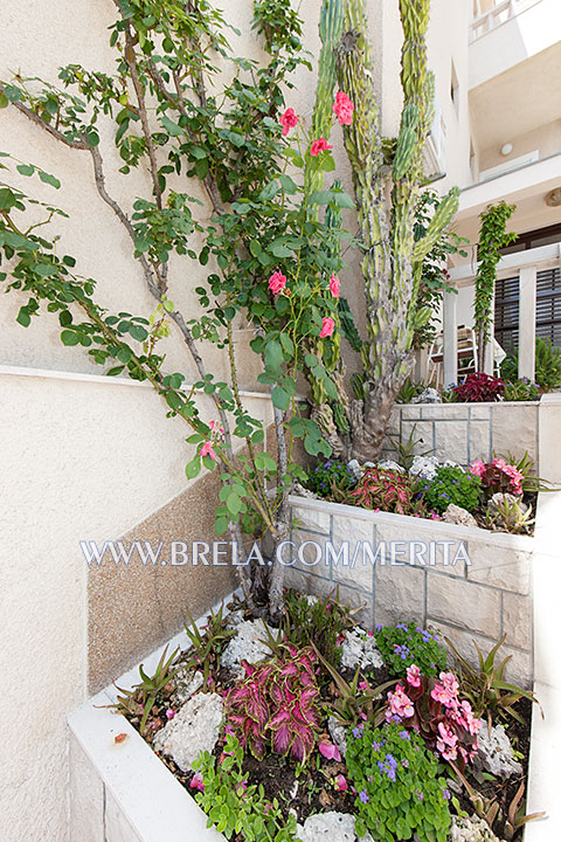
Which lies at a shorter distance from the camera: the red-leaf plant at (277, 704) or the stone block planter wall at (418, 574)?
Answer:
the red-leaf plant
In this image, which is closer: the spot at (535, 411) or the green shrub at (410, 649)?
Answer:
the green shrub at (410, 649)
What distance is the spot at (108, 116) from the camera at?
Answer:
5.4 feet
I need the actual distance from the green shrub at (410, 649) to the red-leaf plant at (277, 704), not the on-screen one.
Answer:
1.7 feet
For this image, is the white rock at (192, 730) less than 2.3 feet away from the camera?
Answer:
no
How far off is the spot at (191, 720) from whoever took this picture?
Answer:
4.6 feet
For this image, is the spot at (4, 644) less than 7.2 feet away from the camera?
Answer:
yes
